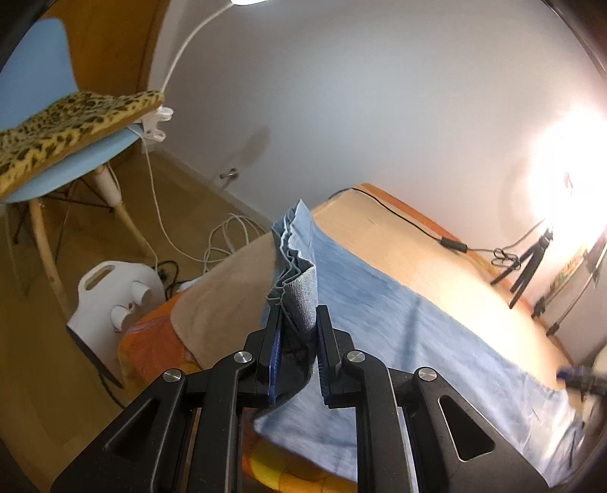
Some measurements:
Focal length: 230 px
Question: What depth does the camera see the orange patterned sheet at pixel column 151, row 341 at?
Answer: Around 151mm

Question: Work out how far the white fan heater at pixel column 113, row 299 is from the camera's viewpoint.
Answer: Around 275mm

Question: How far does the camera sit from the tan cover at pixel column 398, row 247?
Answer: Around 373mm

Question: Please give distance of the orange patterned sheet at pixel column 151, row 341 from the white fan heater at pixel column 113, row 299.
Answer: Around 211mm

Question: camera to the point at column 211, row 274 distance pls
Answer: Around 216mm

